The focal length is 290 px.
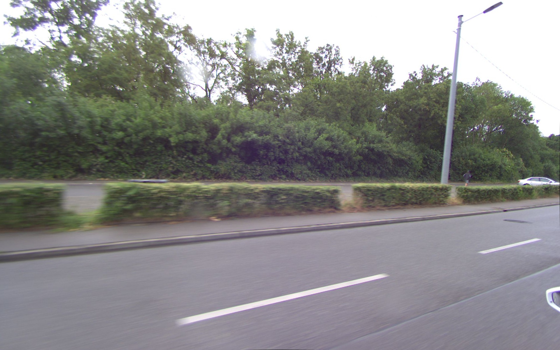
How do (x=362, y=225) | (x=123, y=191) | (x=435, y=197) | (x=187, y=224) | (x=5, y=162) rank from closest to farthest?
(x=123, y=191) → (x=187, y=224) → (x=362, y=225) → (x=435, y=197) → (x=5, y=162)

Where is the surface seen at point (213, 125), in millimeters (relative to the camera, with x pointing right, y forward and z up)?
(-5890, 24577, 4238)

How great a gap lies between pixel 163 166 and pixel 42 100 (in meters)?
10.6

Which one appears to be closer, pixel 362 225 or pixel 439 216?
pixel 362 225

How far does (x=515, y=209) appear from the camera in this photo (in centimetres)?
1370

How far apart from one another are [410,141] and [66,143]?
3840 centimetres

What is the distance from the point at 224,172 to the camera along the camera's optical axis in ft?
83.0

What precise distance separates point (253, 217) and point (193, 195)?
1.74 meters

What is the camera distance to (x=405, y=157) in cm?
3953

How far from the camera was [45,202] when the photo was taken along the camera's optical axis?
6.05 meters

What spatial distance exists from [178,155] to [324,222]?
18269mm

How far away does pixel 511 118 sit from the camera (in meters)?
61.5

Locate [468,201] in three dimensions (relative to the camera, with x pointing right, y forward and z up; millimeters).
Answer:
(9810, 15083, -1227)

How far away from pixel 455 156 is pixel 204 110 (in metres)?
45.2

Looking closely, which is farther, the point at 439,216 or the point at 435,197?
the point at 435,197

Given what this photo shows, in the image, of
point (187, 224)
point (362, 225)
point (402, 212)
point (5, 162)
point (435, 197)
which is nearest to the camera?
point (187, 224)

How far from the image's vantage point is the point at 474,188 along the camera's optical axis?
50.8 ft

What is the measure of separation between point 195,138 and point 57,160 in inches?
368

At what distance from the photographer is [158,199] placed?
23.4 ft

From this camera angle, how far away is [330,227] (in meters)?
7.92

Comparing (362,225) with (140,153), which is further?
(140,153)

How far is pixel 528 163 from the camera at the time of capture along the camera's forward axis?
247 feet

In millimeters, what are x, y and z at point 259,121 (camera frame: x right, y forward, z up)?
(-1976, 25250, 4736)
